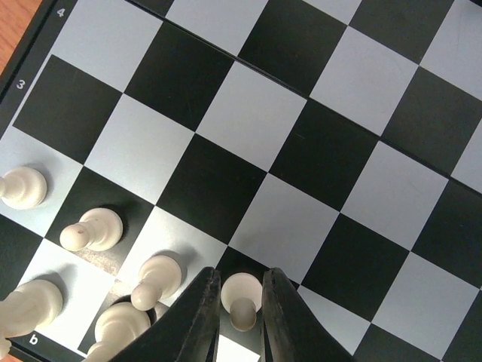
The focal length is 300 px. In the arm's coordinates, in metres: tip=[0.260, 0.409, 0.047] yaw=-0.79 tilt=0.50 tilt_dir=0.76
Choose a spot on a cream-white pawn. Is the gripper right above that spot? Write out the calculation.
Cream-white pawn: at (242, 292)
Spot straight below the gripper: (244, 267)
Offset right in the image ~ -0.001 m
Offset up in the image ~ -0.007 m
Image right, in the arm's axes = (cos(yaw), sin(yaw)) = (cos(-0.79), sin(-0.79)) = (0.704, -0.710)
Image up, in the arm's axes = (-sin(yaw), cos(yaw)) = (0.710, 0.704)
Move = offset right * image right + offset up * image up = -0.001 * (0.704, -0.710) + (-0.007) * (0.710, 0.704) = (-0.006, -0.004) m
Target = tip + move = (0.260, 0.409) + (-0.006, -0.004) = (0.254, 0.405) m
Distance to move = sqrt((-0.006)**2 + (-0.004)**2) = 0.007 m
Lined up (within 0.02 m)? 0.007 < 0.02, so yes
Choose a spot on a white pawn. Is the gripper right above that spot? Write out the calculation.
White pawn: at (98, 231)
Spot straight below the gripper: (244, 267)
Offset right in the image ~ -0.051 m
Offset up in the image ~ 0.015 m
Image right, in the arm's axes = (cos(yaw), sin(yaw)) = (cos(-0.79), sin(-0.79)) = (0.704, -0.710)
Image up, in the arm's axes = (-sin(yaw), cos(yaw)) = (0.710, 0.704)
Move = offset right * image right + offset up * image up = -0.051 * (0.704, -0.710) + 0.015 * (0.710, 0.704) = (-0.025, 0.047) m
Target = tip + move = (0.260, 0.409) + (-0.025, 0.047) = (0.235, 0.456) m
Distance to move = sqrt((-0.025)**2 + 0.047**2) = 0.053 m
Lined up (within 0.02 m)? 0.053 >= 0.02, so no
